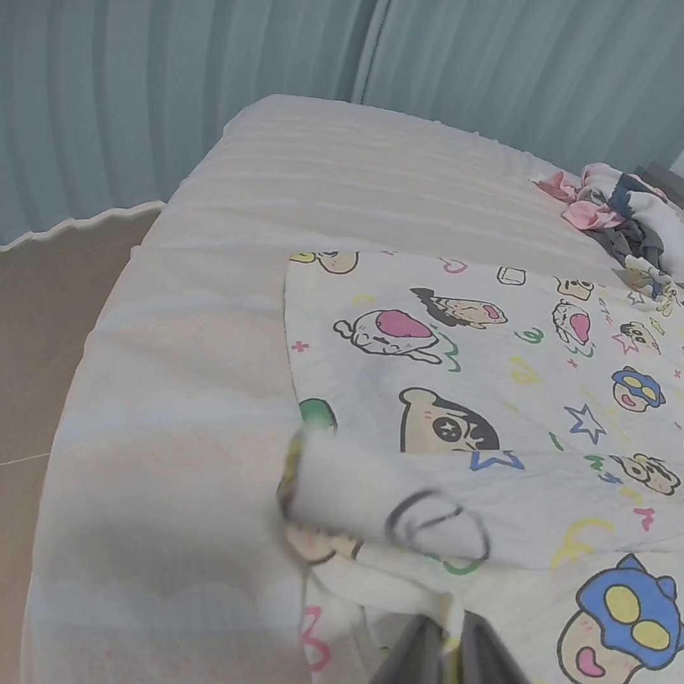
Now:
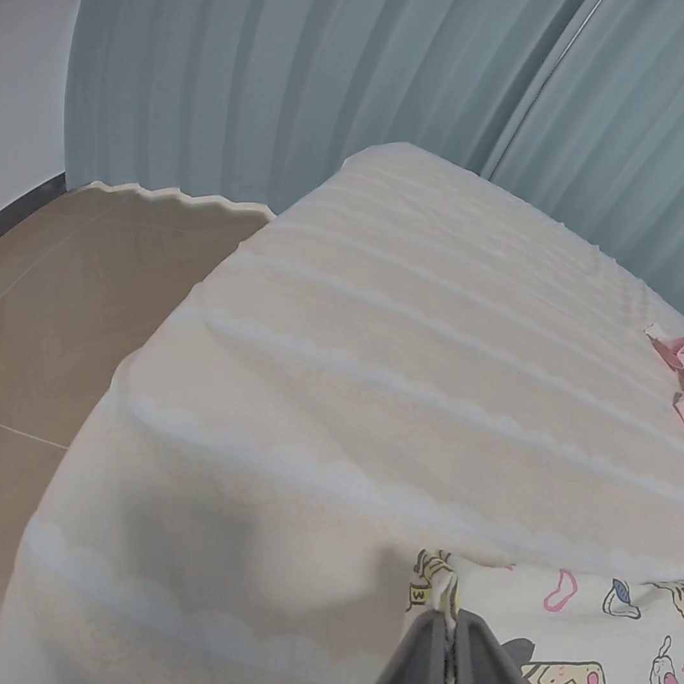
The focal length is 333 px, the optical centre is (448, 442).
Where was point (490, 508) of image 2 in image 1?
[410, 245]
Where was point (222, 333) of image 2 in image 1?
[201, 208]
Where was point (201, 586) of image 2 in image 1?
[235, 285]
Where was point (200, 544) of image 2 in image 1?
[229, 272]
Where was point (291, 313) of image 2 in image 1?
[243, 191]
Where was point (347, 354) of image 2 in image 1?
[289, 199]
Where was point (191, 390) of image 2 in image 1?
[195, 229]
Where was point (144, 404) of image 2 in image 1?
[165, 243]
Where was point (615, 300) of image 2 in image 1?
[496, 163]
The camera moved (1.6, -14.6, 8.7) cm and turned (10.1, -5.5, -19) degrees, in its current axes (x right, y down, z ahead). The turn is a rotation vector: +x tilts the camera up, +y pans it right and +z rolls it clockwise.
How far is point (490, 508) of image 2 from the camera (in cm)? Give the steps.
Same point in image 1: (410, 245)
Lens distortion: too large to triangulate
Depth by eye ≈ 17.8 cm
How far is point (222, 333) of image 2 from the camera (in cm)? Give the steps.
Same point in image 1: (201, 208)
Lens distortion: too large to triangulate
Depth by eye ≈ 16.8 cm
